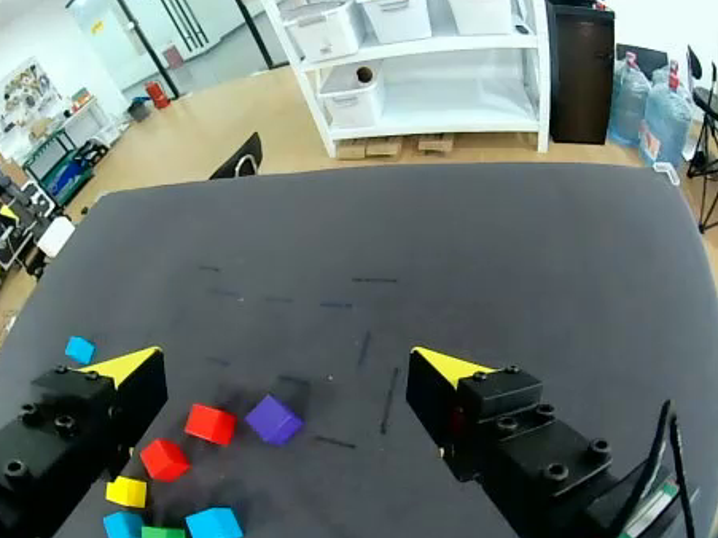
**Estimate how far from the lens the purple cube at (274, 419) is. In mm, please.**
242 millimetres

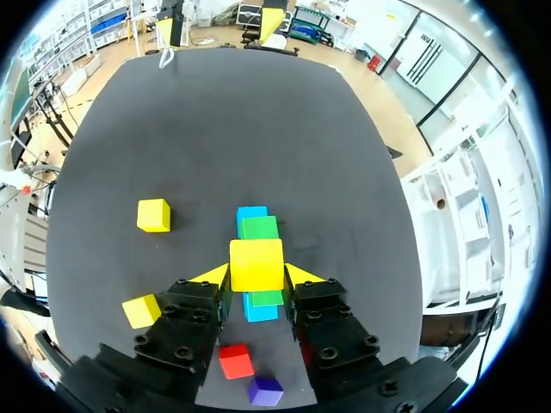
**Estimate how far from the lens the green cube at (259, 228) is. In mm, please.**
153 millimetres

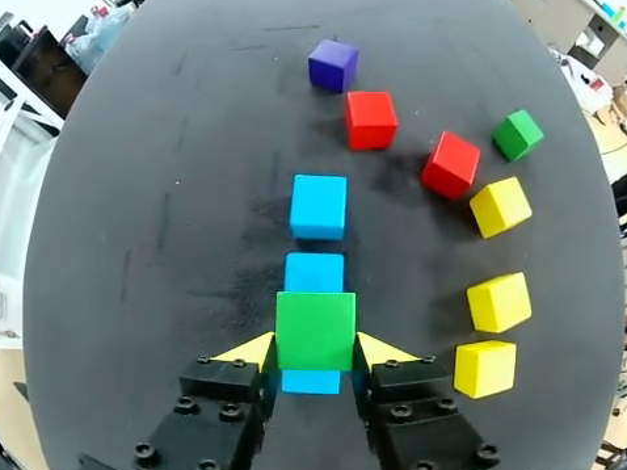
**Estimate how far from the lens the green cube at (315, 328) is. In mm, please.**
105 millimetres

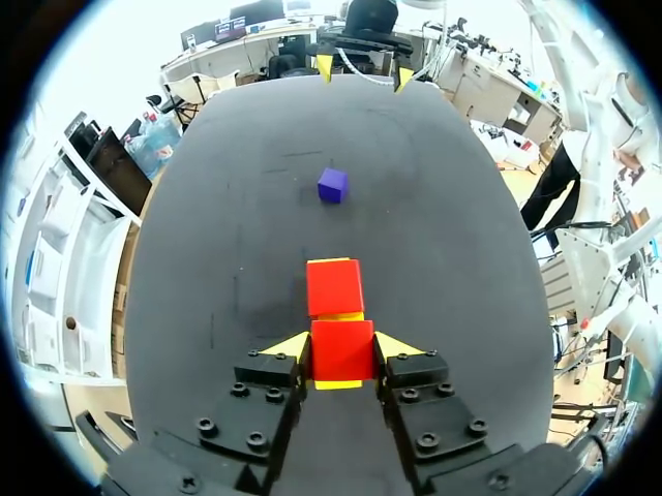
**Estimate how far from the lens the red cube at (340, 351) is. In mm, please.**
103 millimetres

